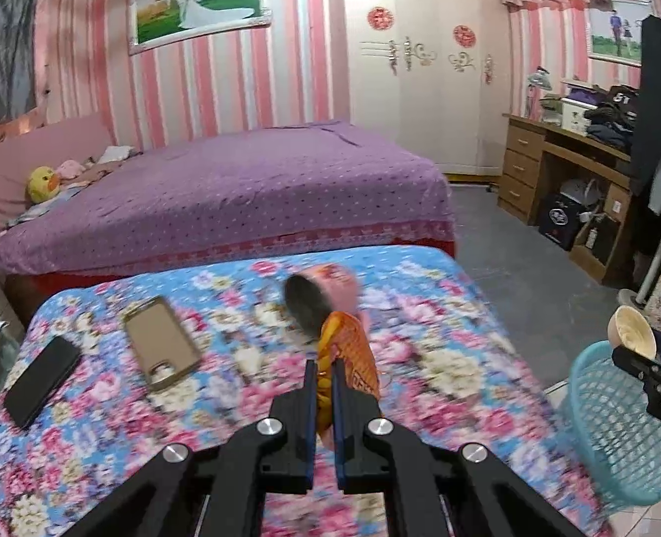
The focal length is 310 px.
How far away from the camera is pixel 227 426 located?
248 mm

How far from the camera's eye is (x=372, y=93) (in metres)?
2.058

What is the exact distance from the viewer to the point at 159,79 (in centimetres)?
210.7

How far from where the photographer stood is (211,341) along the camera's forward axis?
341mm

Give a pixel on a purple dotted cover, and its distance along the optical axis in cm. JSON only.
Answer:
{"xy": [232, 190], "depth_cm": 94.7}

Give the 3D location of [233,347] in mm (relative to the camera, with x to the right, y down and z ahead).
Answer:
(-112, 91, 334)

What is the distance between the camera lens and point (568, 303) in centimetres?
112.3

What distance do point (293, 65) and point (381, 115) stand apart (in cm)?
100.2

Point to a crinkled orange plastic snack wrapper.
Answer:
(347,354)

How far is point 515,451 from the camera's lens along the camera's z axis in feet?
0.664

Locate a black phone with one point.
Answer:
[44,381]

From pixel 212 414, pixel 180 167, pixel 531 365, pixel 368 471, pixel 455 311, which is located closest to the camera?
pixel 368 471

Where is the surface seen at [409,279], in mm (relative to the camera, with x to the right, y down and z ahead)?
(110, 15, 417)

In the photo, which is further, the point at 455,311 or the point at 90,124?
the point at 90,124

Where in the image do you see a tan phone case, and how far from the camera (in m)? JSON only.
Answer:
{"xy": [163, 342], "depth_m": 0.335}

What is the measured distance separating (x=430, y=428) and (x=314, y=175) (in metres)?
0.885

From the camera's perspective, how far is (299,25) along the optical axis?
7.007ft

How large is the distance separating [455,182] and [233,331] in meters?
2.666

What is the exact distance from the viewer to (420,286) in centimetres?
40.5

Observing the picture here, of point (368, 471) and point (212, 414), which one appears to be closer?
point (368, 471)

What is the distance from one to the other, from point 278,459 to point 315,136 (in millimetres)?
1821
